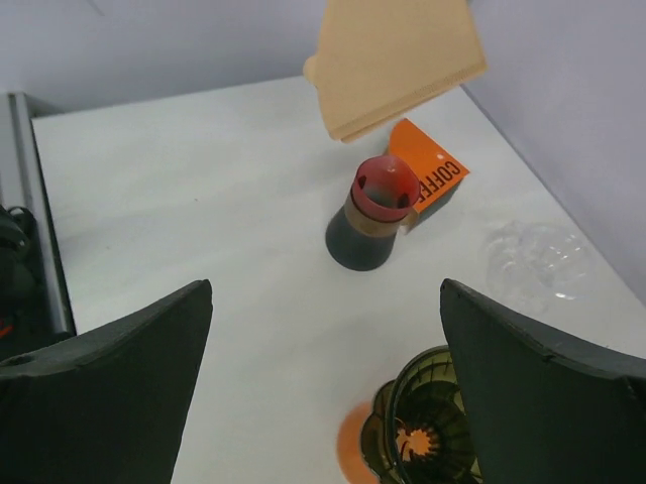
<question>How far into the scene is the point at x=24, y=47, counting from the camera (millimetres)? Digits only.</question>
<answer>508</answer>
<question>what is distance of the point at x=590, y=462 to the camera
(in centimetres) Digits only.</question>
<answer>7</answer>
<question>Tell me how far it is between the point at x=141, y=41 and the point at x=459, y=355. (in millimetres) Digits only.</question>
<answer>627</answer>
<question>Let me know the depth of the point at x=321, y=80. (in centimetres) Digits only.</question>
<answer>27</answer>
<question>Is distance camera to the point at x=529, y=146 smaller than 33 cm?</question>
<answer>No</answer>
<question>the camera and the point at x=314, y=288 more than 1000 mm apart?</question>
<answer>No</answer>
